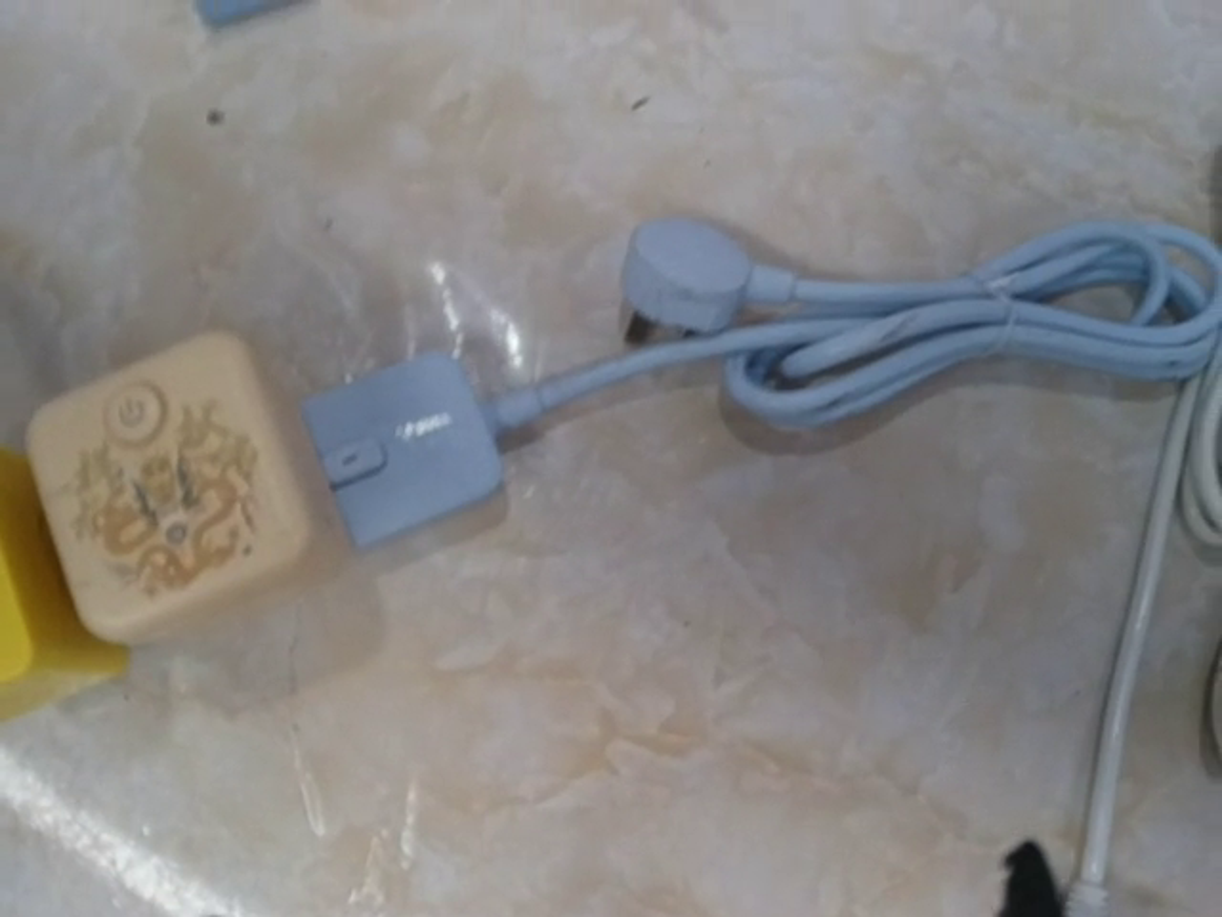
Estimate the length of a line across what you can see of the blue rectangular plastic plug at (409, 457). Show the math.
Real size: about 4.4 cm
Edges: (376, 373), (434, 518)
Size in pixels = sqrt((434 - 376)^2 + (518 - 373)^2) = 156 px
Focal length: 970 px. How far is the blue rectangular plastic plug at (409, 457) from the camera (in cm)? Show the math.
Distance = focal length * real size / size in pixels = 970 * 4.4 / 156 = 27.4 cm
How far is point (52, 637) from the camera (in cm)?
19.8
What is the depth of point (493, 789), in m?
0.28
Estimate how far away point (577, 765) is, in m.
0.28
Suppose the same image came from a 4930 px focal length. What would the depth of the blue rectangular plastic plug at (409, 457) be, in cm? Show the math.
Distance = focal length * real size / size in pixels = 4930 * 4.4 / 156 = 139.1 cm
